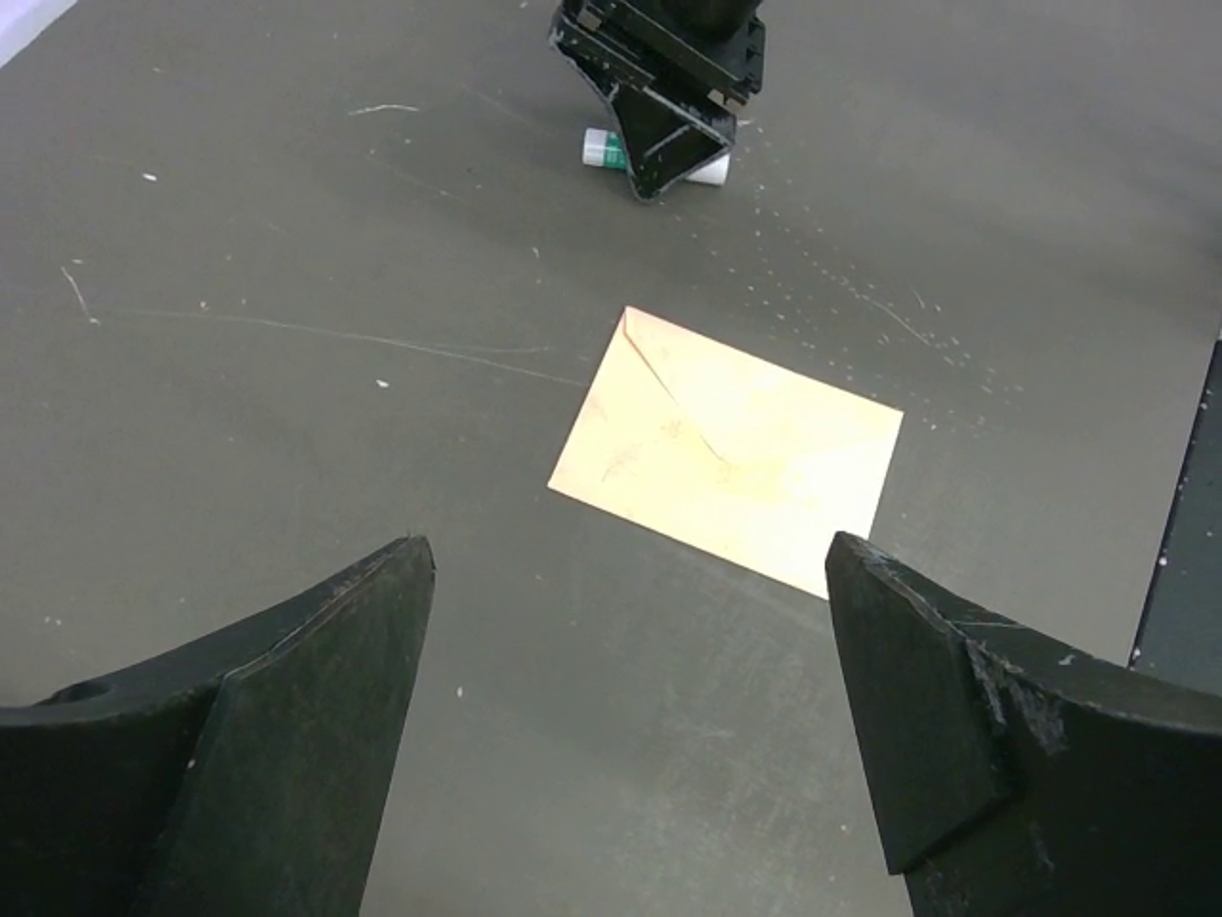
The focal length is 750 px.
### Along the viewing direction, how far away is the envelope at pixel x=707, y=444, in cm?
I'd say 38.9 centimeters.

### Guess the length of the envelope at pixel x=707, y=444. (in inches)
6.3 inches end to end.

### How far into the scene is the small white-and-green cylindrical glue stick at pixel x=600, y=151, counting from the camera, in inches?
Its depth is about 17.0 inches.

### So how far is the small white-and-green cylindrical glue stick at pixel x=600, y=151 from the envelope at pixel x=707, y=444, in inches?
7.3 inches or so.

